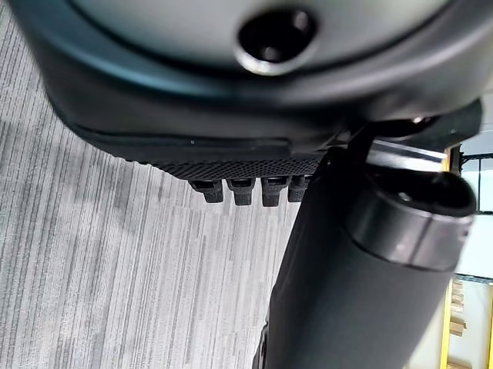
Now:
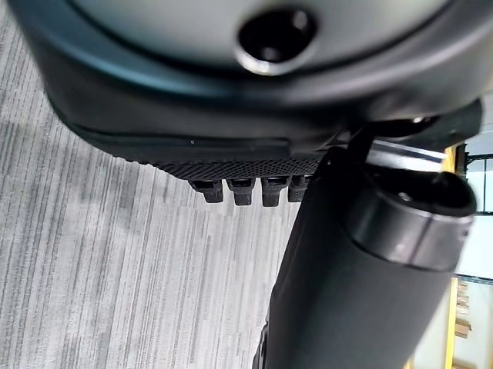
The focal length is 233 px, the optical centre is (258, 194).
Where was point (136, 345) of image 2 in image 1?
[131, 346]
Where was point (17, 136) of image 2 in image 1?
[9, 135]
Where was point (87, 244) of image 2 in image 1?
[80, 245]
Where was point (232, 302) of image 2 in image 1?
[228, 302]
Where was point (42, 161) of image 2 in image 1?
[35, 160]
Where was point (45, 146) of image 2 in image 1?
[37, 145]
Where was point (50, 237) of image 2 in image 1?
[43, 237]
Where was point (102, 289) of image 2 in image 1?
[95, 290]
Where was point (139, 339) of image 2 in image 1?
[133, 340]
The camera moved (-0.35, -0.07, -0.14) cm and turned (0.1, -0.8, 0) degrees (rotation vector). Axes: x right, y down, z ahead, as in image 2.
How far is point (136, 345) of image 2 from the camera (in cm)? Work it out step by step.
In image 1: (131, 346)
Lens distortion: small
With the camera's turn undone = (131, 346) rotated by (-0.1, 0.8, 0) degrees = (135, 345)
Shift in x = 135 − 136 = -1 px, too small to triangulate
Depth by eye ≈ 70.8 cm
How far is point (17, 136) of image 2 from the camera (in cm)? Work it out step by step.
In image 1: (9, 135)
Lens distortion: small
With the camera's turn undone = (9, 135) rotated by (-0.1, 0.8, 0) degrees = (16, 136)
Shift in x = 16 − 17 = -1 px, too small to triangulate
Depth by eye ≈ 46.3 cm
